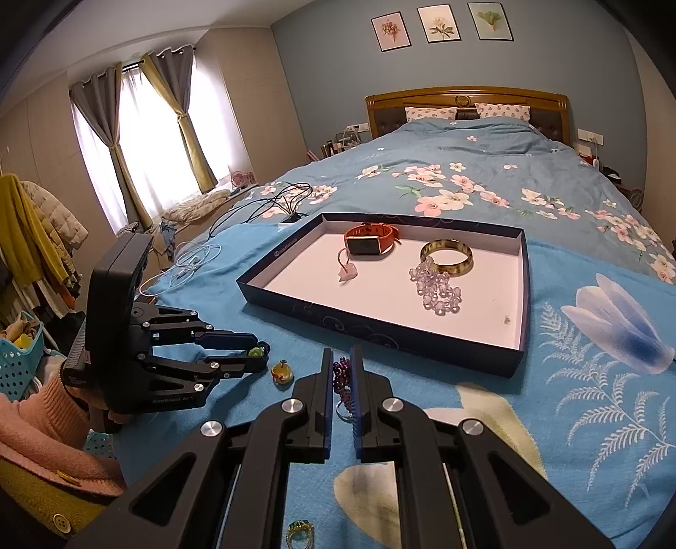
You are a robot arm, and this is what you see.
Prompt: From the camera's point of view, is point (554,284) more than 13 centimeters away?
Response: yes

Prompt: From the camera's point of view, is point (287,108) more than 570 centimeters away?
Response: no

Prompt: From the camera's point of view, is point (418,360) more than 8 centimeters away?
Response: yes

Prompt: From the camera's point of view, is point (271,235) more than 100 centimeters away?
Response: no

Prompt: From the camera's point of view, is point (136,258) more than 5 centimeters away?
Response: yes

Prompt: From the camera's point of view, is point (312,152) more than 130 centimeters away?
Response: yes

